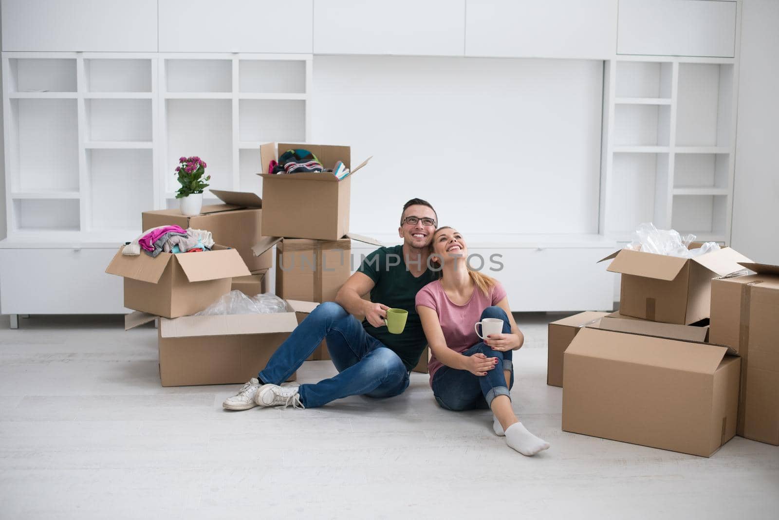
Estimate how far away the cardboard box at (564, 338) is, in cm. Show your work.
Opposite edges: (596, 311), (548, 385)
Actual span ≈ 39.6 cm
Span in the image = sqrt((596 - 548)^2 + (385 - 311)^2) = 88 px
Focal length ≈ 720 px
Distance = focal length * actual span / span in the image = 720 * 39.6 / 88 = 324.0 cm
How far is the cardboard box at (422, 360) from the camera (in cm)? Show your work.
Opposite edges: (427, 346), (413, 371)
Actual span ≈ 13.6 cm
Span in the image = sqrt((427 - 413)^2 + (371 - 346)^2) = 29 px
Distance = focal length * actual span / span in the image = 720 * 13.6 / 29 = 337.7 cm
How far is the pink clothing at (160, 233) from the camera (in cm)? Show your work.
Opposite edges: (141, 247), (181, 227)
Actual span ≈ 19.3 cm
Span in the image = sqrt((181 - 141)^2 + (247 - 227)^2) = 45 px
Distance = focal length * actual span / span in the image = 720 * 19.3 / 45 = 308.8 cm
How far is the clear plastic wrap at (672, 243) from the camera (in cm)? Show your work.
Opposite edges: (633, 234), (718, 249)
Actual span ≈ 35.7 cm
Span in the image = sqrt((718 - 633)^2 + (249 - 234)^2) = 86 px
Distance = focal length * actual span / span in the image = 720 * 35.7 / 86 = 298.9 cm
